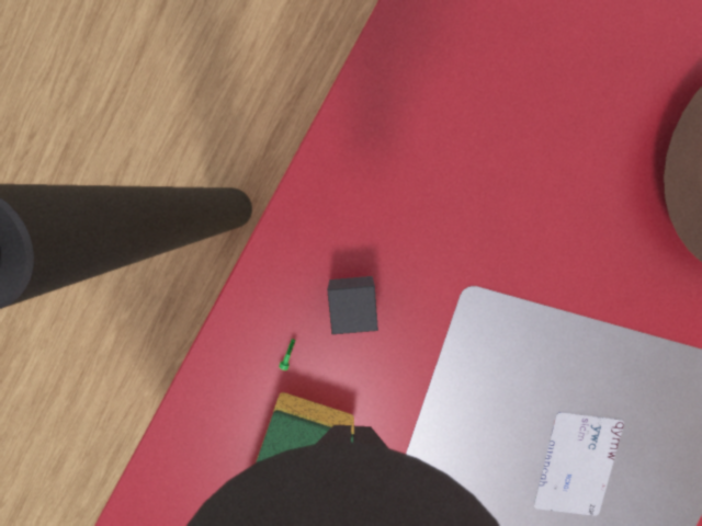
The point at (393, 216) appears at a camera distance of 292 mm.
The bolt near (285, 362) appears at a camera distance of 305 mm.
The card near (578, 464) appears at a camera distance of 325 mm.
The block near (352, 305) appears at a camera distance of 271 mm.
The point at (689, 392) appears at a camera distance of 316 mm.
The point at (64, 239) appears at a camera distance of 308 mm.
